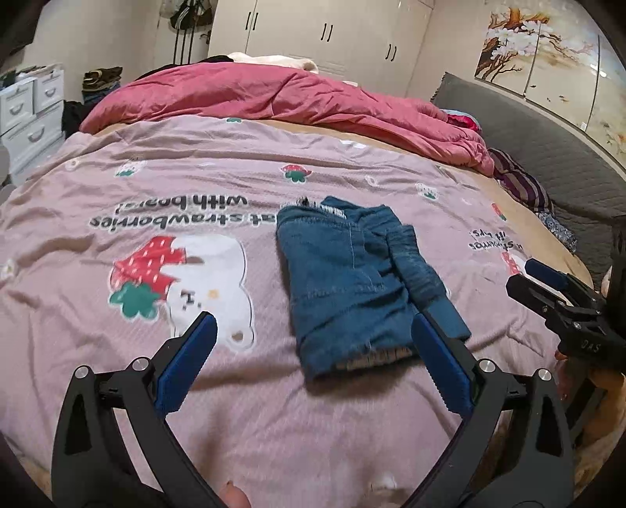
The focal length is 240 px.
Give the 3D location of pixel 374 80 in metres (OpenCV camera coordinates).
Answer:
(0.731, -2.003, 2.269)

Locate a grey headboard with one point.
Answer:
[528, 137]

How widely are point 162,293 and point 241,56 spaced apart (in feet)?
4.233

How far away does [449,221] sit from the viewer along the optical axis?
43.0 cm

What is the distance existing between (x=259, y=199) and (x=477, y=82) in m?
2.443

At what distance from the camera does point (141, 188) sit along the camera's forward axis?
27.1 cm

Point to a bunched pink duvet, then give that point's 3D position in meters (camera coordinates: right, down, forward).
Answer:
(274,98), at (-0.126, -0.504, 0.682)

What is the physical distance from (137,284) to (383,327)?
223 millimetres

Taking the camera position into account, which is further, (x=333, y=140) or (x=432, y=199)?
(x=333, y=140)

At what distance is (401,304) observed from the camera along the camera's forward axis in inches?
7.41

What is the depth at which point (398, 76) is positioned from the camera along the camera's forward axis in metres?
2.259

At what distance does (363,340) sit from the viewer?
149mm

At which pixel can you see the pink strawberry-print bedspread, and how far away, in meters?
(235, 176), 0.354 meters

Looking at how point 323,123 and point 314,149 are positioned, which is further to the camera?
point 323,123

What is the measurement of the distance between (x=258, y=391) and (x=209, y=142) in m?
0.437

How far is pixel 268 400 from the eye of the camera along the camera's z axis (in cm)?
15.1

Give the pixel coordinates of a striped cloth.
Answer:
(520, 180)

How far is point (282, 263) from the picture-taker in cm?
25.5

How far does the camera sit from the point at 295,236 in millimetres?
230

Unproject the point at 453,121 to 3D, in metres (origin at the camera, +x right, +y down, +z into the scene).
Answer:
(1.004, -0.912, 1.325)

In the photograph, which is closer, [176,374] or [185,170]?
[176,374]
